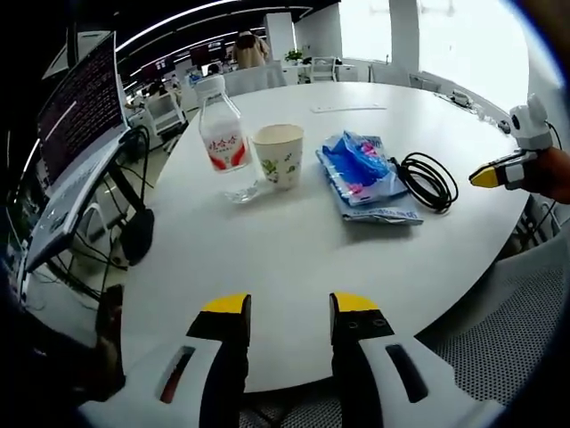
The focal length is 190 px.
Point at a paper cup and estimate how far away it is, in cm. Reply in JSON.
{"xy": [279, 153], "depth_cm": 22.8}
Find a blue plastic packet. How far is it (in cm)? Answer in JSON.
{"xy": [361, 173], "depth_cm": 25.0}
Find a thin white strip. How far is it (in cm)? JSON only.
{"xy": [347, 108], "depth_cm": 53.9}
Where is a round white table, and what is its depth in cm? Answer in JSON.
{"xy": [294, 251], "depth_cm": 20.8}
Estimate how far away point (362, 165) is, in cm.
24.6
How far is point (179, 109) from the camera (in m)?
2.026
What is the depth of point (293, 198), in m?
0.265
